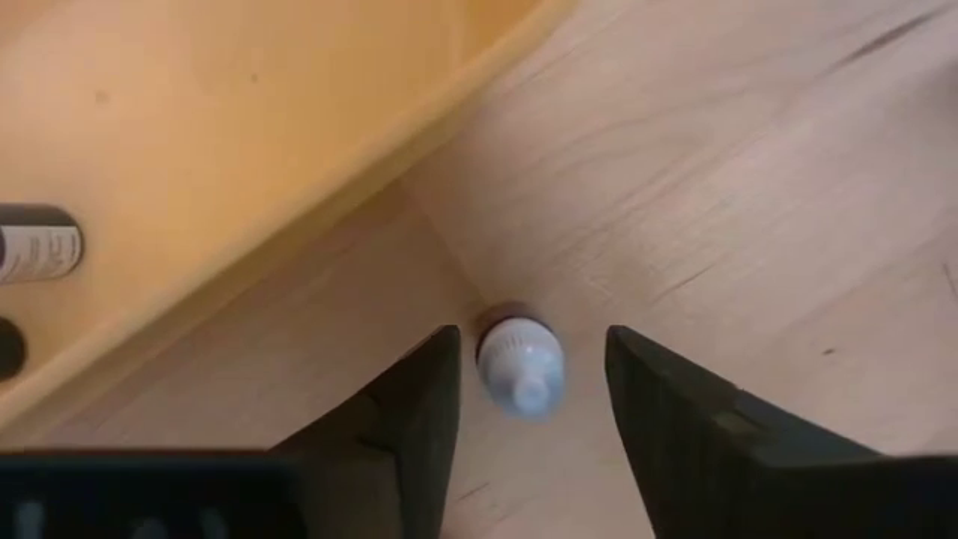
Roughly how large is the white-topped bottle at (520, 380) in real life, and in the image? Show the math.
Actual span ≈ 2.3 cm
Endpoints: (520, 318), (520, 416)
Span in the image = 416 - 318 = 98 px
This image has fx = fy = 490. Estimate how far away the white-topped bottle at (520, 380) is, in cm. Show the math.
Depth = focal length * actual span / span in the image = 490 * 2.3 / 98 = 11.5 cm
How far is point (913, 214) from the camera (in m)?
0.126
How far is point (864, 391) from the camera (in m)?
0.130
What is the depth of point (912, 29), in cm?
12.2
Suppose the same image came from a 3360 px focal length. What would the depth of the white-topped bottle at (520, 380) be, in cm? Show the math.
Depth = focal length * actual span / span in the image = 3360 * 2.3 / 98 = 78.9 cm
